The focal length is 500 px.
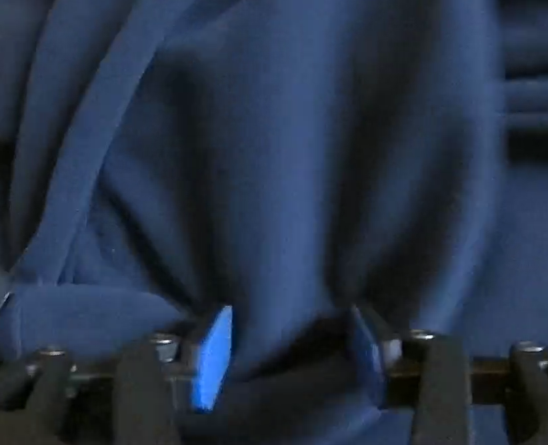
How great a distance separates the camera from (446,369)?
0.08m

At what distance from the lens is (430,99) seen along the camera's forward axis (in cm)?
16.2

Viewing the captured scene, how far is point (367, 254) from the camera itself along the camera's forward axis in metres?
0.15

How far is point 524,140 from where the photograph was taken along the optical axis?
0.20m

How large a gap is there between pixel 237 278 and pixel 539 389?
9.8 centimetres

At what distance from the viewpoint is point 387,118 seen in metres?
0.17

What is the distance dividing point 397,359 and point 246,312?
6.2cm

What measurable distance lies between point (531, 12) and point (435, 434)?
194mm

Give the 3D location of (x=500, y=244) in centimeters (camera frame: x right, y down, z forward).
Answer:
(9.2, 1.0, 18.6)

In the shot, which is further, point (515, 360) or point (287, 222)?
point (287, 222)

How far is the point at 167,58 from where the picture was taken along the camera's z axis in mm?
162

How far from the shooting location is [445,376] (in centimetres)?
8.0

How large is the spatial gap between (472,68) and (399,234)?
6.6 cm

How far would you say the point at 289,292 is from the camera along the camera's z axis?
151mm

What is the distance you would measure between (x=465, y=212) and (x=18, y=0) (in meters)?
0.29

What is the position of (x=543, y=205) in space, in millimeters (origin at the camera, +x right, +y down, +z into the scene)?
(113, -6, 186)

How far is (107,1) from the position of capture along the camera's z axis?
200mm

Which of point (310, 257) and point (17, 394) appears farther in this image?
point (310, 257)

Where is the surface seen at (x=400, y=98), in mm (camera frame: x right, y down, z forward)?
(45, -44, 168)

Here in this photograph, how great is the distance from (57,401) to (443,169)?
0.437ft
